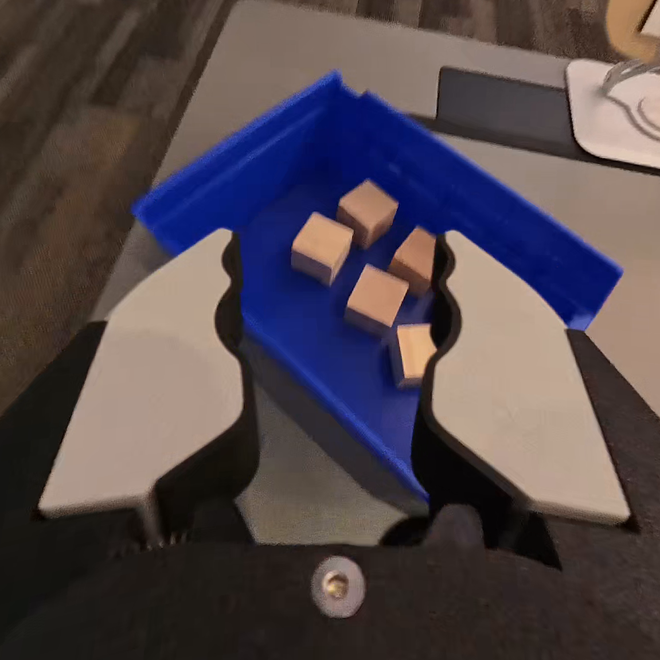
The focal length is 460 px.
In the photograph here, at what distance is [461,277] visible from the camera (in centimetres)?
10.5

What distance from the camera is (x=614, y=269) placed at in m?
0.322

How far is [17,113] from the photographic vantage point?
4.385ft

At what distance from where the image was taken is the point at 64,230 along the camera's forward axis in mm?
1213

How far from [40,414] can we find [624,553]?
8.4cm

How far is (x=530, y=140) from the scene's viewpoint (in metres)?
0.492

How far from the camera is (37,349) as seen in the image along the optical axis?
1103 mm

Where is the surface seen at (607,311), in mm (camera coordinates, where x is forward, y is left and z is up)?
(424, -261, 23)

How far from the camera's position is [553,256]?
1.146ft

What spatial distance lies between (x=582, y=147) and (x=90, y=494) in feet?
1.901

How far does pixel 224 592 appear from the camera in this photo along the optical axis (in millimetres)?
54

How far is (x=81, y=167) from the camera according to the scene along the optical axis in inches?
50.59

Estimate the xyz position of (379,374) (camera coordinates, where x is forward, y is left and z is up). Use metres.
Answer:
(0.386, -0.042, -0.031)

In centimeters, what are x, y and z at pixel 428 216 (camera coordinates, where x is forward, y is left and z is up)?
(40.9, -9.2, 10.9)

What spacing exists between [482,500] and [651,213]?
0.536 meters
